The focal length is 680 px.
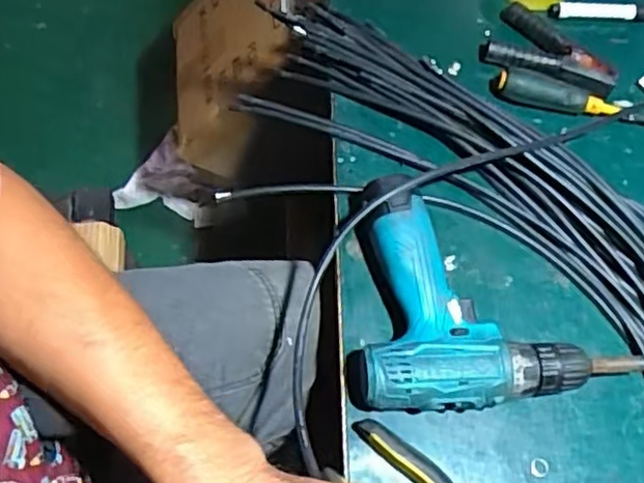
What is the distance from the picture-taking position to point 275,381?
1.966 feet

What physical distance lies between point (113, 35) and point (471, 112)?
114.6 centimetres

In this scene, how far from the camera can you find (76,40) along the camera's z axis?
1.52 meters

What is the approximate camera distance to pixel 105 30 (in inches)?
61.34

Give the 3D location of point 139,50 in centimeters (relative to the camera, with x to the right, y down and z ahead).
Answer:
(-41.7, -43.7, 155.0)

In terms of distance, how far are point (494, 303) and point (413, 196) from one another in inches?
4.85

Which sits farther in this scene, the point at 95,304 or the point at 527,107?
the point at 527,107

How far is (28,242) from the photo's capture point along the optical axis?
38.6cm

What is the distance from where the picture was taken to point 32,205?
0.40 m

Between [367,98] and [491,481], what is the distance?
373 millimetres

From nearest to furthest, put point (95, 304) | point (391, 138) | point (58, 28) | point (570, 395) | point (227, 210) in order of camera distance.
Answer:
point (95, 304)
point (570, 395)
point (391, 138)
point (227, 210)
point (58, 28)

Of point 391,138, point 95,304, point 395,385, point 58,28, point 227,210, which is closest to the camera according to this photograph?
point 95,304

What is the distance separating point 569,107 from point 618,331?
0.23 metres

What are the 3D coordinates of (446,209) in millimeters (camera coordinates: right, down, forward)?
(118, -30, 637)

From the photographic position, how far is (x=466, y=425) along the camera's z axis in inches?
21.60

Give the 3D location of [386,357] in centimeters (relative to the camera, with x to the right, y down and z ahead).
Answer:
(5.0, 8.9, 52.1)

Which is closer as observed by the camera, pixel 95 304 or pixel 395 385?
pixel 95 304

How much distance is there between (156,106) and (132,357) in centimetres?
118.9

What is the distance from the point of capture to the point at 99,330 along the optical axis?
386 mm

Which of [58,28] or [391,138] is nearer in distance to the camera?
[391,138]

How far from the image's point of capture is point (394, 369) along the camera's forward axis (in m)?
0.52

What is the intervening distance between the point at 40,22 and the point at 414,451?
140.0 cm

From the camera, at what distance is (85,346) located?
1.246ft
